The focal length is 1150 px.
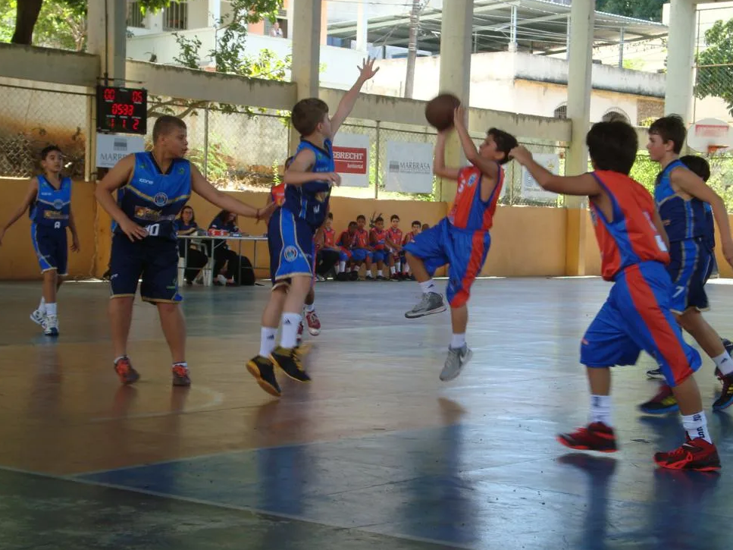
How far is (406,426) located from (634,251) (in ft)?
5.41

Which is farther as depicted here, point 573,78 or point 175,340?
point 573,78

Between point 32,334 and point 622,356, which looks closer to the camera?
point 622,356

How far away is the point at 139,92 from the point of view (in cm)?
2113

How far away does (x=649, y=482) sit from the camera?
16.8 ft

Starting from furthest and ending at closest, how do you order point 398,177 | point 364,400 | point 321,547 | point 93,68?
point 398,177
point 93,68
point 364,400
point 321,547

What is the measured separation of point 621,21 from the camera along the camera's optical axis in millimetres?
49003

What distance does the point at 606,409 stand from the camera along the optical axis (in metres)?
5.93

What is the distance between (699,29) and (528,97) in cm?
981

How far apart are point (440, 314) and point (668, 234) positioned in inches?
303

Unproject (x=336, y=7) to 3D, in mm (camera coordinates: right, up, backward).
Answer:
(-1407, 12383, -53562)

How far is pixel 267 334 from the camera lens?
309 inches

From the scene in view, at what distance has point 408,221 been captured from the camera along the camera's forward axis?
28.6m

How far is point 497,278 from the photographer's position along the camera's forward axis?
98.7ft

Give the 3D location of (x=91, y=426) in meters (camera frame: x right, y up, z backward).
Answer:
(-1.46, -0.81, -6.15)

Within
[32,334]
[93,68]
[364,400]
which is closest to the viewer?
[364,400]

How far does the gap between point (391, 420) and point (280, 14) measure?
46.4 m

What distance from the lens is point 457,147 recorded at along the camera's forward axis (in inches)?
1140

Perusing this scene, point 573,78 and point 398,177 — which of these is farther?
point 573,78

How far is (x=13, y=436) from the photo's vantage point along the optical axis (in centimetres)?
580

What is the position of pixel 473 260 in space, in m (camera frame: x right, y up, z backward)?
(0.80, 0.11, -8.60)

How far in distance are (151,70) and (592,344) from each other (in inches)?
730

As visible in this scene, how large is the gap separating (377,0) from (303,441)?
5060 centimetres
